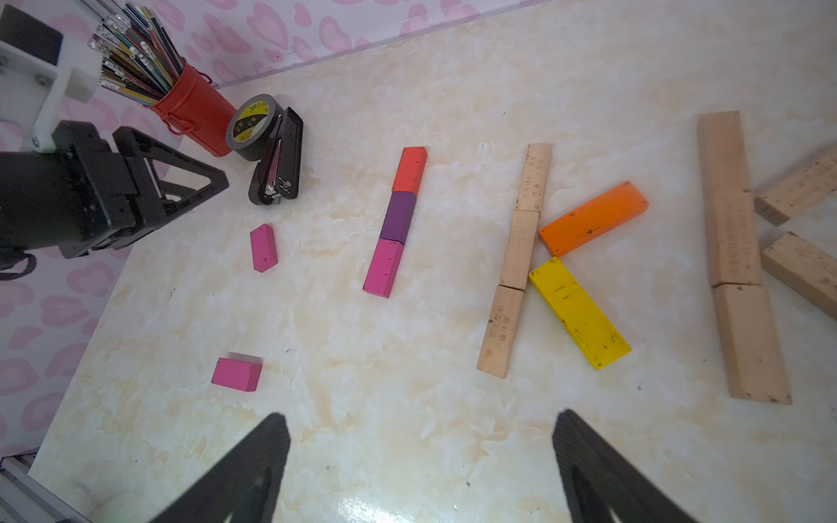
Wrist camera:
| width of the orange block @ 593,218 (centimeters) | 3.2 |
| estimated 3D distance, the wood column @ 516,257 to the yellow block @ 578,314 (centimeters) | 7.0 |
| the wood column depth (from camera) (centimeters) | 28.3 |
